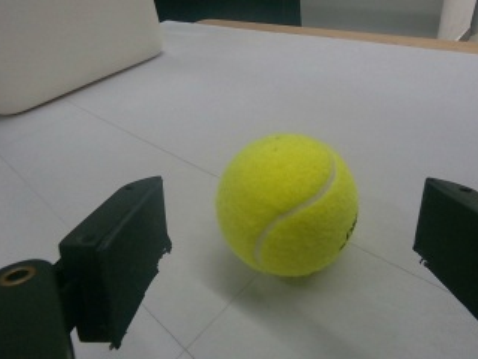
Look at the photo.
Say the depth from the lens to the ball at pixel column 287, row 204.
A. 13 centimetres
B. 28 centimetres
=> A
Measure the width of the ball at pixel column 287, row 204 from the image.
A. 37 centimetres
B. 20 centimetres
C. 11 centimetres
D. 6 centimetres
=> D
